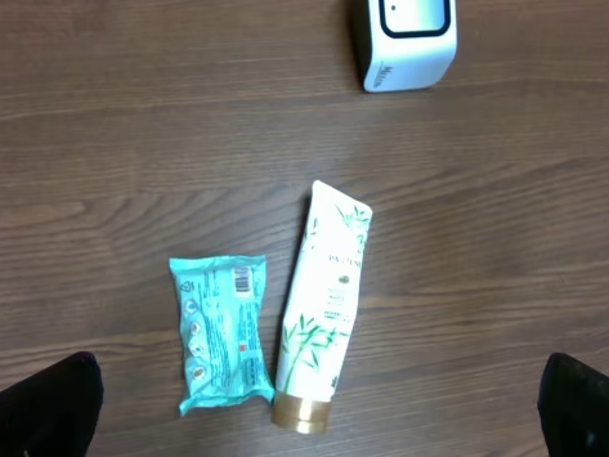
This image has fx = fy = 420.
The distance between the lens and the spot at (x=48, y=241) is 371 millimetres.
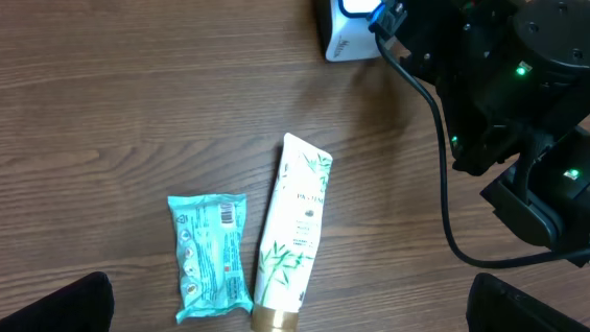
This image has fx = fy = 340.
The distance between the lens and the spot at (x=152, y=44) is 408 millimetres.
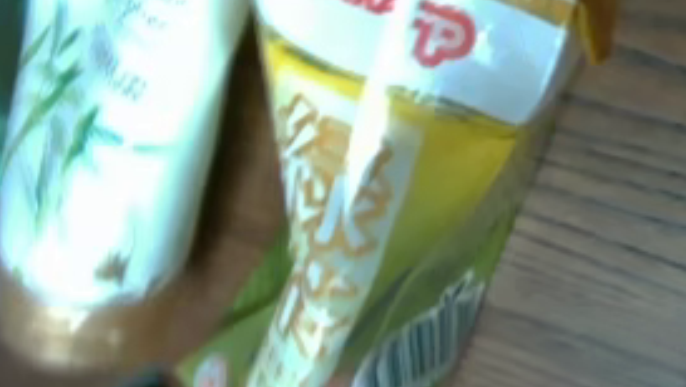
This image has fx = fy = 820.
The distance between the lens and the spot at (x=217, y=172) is 225 millimetres.
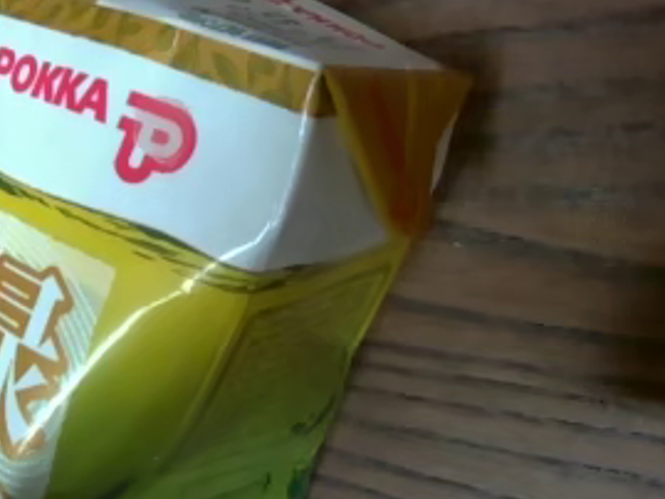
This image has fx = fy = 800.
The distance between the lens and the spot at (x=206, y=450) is 106 millimetres.
